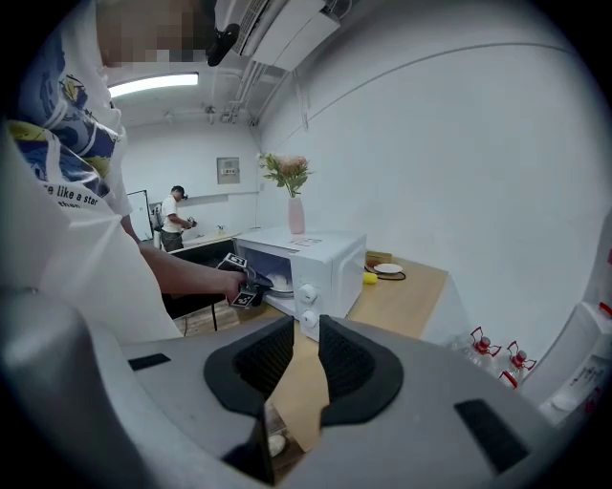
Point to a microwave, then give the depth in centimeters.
<325, 264>, 27 centimeters

